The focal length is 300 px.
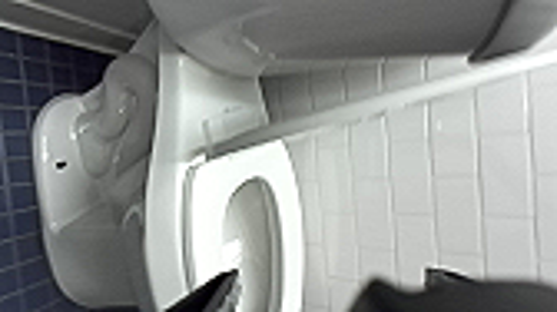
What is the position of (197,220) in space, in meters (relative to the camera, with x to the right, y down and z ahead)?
(-0.103, 0.075, 0.394)

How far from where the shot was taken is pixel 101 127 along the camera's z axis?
618 mm

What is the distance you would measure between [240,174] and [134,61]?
30.0cm

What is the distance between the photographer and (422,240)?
0.612 meters

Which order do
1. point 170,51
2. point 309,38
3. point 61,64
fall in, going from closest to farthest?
1. point 309,38
2. point 170,51
3. point 61,64

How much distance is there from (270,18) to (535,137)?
0.515m

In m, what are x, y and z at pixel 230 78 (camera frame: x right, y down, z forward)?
(-0.077, -0.150, 0.518)

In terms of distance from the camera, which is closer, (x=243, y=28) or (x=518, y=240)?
(x=243, y=28)

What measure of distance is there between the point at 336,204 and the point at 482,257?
296mm

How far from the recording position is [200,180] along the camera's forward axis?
0.406 m

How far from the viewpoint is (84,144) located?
25.83 inches

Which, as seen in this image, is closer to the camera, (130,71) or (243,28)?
(243,28)

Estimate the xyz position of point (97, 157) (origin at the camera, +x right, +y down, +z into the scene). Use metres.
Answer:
(-0.392, -0.014, 0.656)

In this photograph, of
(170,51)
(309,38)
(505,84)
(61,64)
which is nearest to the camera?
(309,38)

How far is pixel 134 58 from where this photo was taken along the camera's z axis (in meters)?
0.553

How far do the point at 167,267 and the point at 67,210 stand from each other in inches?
15.31

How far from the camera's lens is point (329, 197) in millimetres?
695

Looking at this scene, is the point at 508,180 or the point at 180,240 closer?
the point at 180,240

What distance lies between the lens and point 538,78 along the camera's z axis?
20.24 inches

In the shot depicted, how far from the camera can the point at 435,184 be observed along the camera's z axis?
1.954 feet

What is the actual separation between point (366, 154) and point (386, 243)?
0.199 metres

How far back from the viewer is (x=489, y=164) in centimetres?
55.4

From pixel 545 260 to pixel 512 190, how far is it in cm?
13.3
